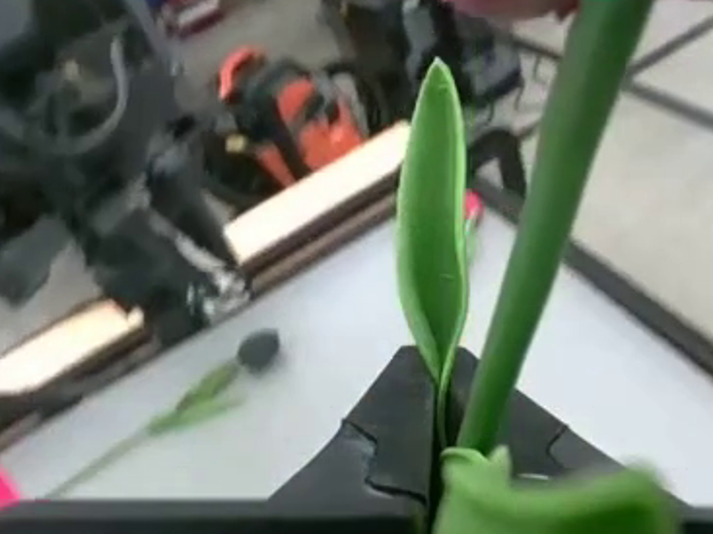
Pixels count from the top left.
Of the spot at x=554, y=300 and the spot at x=362, y=86, the shallower in depth is the spot at x=554, y=300.
Of the spot at x=539, y=47 and the spot at x=329, y=237, the shallower in depth is the spot at x=329, y=237.
Of the spot at x=39, y=303 and the spot at x=389, y=420, the shallower in depth is the spot at x=389, y=420.
From where the picture was taken, the spot at x=344, y=98 is about 6.9 ft away.
The Euclidean distance from the spot at x=39, y=303 to the spot at x=329, y=237 measures 6.7 ft.
